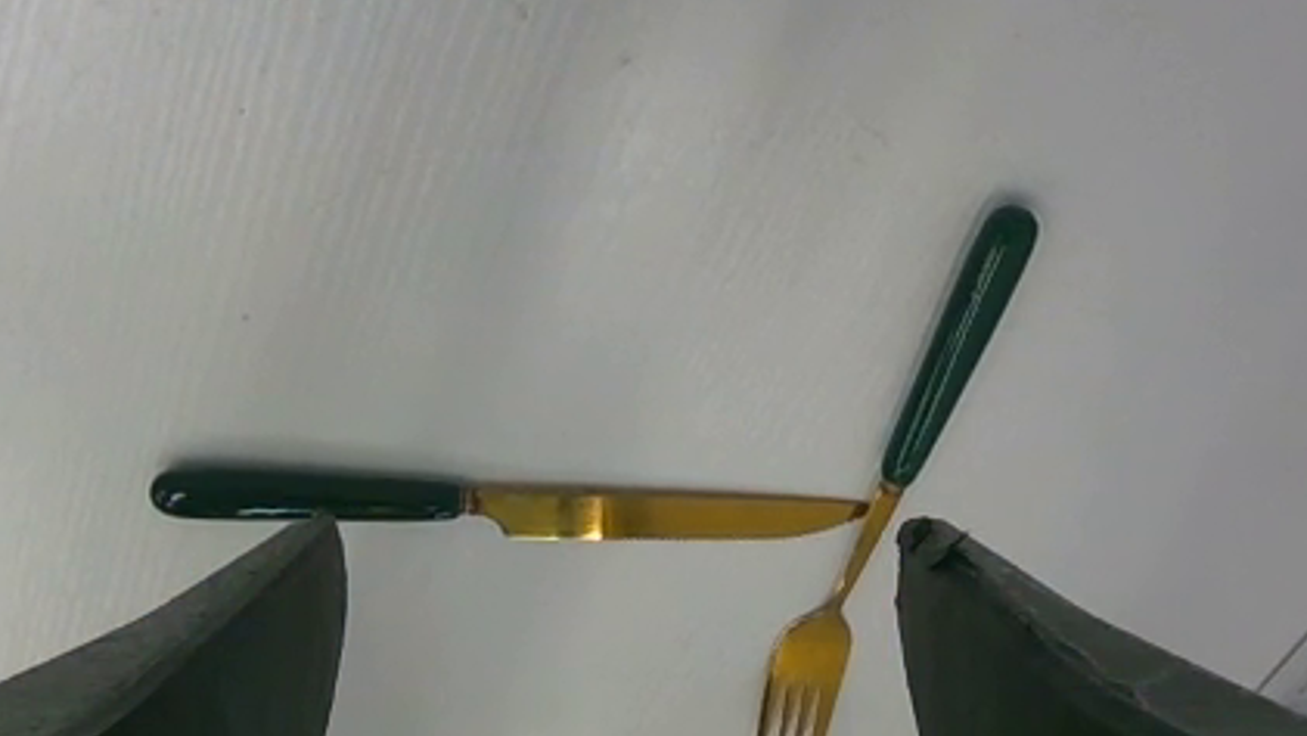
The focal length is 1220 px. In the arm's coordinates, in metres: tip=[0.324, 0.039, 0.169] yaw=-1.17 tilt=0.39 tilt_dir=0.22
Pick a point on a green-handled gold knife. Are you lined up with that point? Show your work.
Green-handled gold knife: at (510, 507)
Where the gripper would land: (573, 147)
Offset right in the image: about -0.020 m
Offset up in the image: about -0.101 m
Image right, in the arm's axes = (cos(yaw), sin(yaw)) = (cos(-1.17), sin(-1.17)) = (0.390, -0.921)
Image up, in the arm's axes = (-sin(yaw), cos(yaw)) = (0.921, 0.390)
Move = offset right * image right + offset up * image up = -0.020 * (0.390, -0.921) + (-0.101) * (0.921, 0.390) = (-0.101, -0.021) m
Target = tip + move = (0.324, 0.039) + (-0.101, -0.021) = (0.223, 0.018) m
Distance to move = sqrt((-0.101)^2 + (-0.021)^2) = 0.103 m
Lined up (within 0.02 m)? 0.103 >= 0.02, so no
